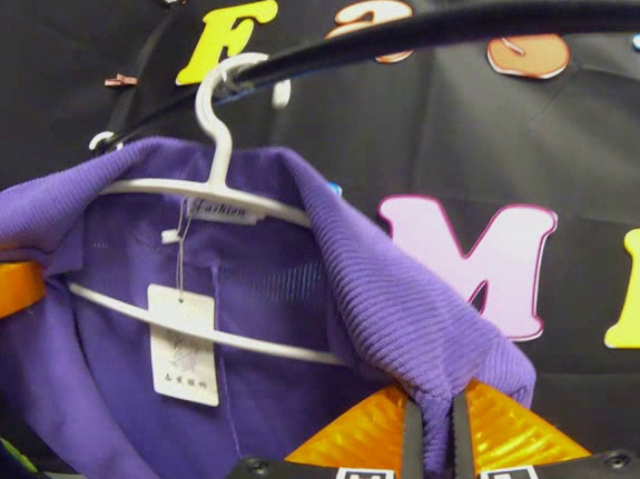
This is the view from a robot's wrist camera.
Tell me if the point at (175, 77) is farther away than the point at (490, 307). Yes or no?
Yes.
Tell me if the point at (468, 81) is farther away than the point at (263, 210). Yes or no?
Yes.
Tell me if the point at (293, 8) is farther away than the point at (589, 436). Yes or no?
Yes.
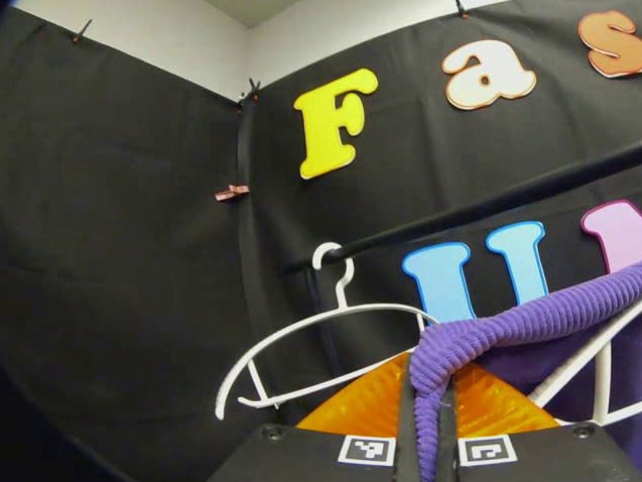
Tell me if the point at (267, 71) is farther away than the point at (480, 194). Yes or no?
Yes.
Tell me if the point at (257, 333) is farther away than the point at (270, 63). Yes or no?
No.
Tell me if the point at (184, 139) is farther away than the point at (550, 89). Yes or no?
Yes.
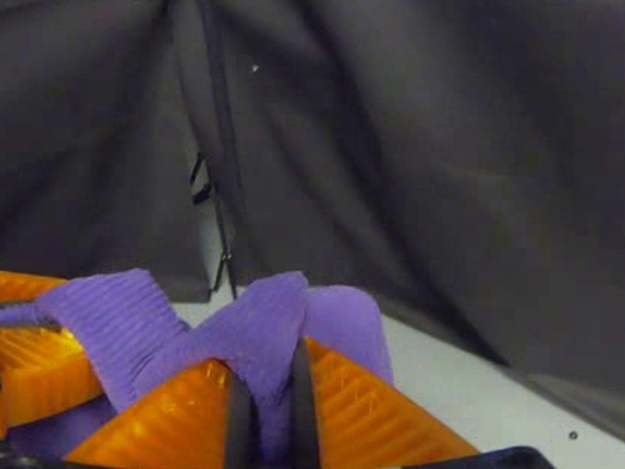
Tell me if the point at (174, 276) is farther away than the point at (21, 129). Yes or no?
Yes.
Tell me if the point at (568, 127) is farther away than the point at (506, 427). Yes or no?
No.
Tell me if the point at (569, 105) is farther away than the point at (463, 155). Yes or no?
No.
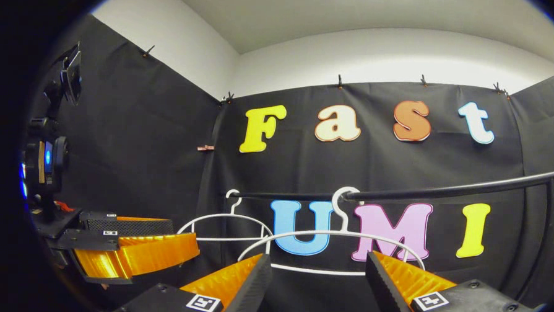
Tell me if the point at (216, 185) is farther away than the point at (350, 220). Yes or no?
Yes.
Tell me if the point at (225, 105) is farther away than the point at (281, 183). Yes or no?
Yes.
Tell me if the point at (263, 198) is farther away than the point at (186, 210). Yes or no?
No.
